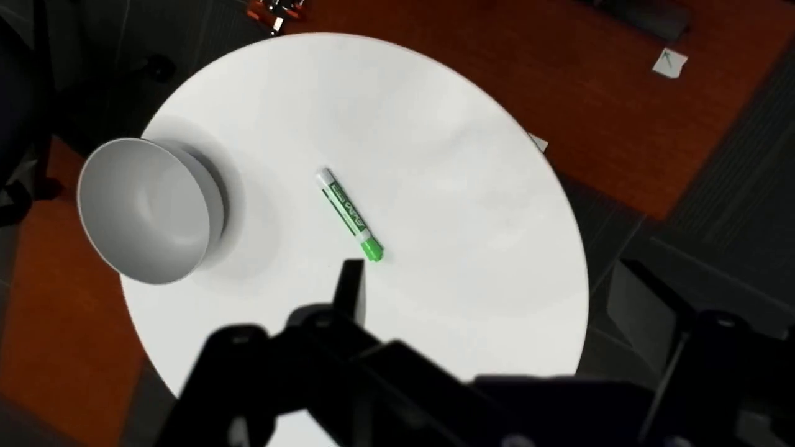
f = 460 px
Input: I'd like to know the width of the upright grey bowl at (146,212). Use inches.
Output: 7.2 inches
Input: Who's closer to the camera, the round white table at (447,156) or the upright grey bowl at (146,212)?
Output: the round white table
